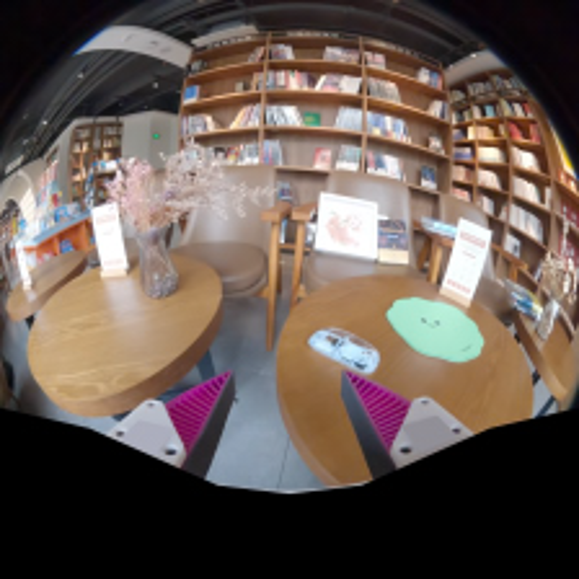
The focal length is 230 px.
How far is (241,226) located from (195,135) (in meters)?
1.445

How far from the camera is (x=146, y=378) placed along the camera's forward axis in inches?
10.54

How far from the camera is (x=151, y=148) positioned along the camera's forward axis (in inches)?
164.06

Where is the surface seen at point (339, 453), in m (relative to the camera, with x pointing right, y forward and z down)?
(0.058, 0.203, 0.190)

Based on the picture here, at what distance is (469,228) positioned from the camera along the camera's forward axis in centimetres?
42.7

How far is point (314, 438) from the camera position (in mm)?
224

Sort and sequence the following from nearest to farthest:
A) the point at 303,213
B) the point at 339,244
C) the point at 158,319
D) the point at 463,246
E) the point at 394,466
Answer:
the point at 394,466 < the point at 158,319 < the point at 463,246 < the point at 303,213 < the point at 339,244

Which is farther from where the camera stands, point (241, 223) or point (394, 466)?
point (241, 223)

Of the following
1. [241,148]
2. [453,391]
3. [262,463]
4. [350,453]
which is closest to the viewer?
[350,453]

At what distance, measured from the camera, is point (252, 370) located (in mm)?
1012

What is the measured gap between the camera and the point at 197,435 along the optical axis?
76mm

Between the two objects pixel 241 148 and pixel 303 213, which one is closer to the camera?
pixel 303 213

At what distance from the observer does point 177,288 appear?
0.503m

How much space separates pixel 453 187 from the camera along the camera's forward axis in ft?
9.093

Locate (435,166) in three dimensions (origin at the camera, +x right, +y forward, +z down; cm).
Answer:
(150.2, 170.0, -125.7)

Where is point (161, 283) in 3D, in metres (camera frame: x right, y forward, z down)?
(-0.286, 0.447, -0.013)

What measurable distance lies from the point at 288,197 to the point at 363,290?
62.48 inches

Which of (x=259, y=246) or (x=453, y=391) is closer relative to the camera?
(x=453, y=391)

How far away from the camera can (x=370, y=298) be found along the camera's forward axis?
509mm

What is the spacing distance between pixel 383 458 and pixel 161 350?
14.33 inches

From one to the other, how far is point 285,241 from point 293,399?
187.2 centimetres

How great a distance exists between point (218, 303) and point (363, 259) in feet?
2.415

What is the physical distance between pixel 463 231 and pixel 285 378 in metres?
0.552
